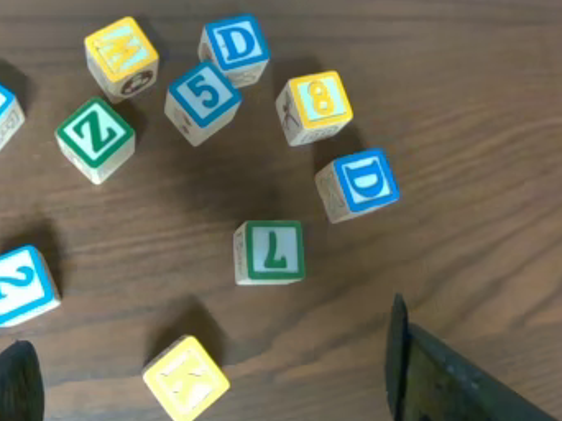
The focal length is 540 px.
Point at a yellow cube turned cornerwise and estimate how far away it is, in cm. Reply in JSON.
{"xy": [183, 382], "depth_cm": 24.8}
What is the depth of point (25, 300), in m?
0.247
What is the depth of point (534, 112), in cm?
35.4
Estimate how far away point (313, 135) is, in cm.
31.1
